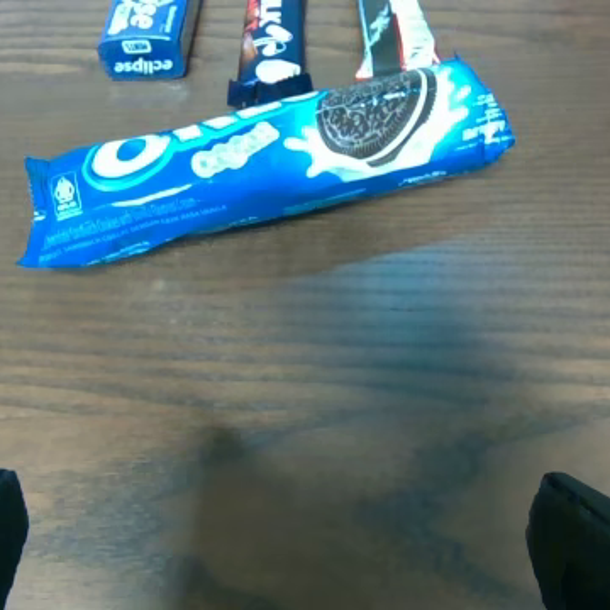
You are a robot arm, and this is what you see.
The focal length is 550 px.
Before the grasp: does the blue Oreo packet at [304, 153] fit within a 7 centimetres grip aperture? yes
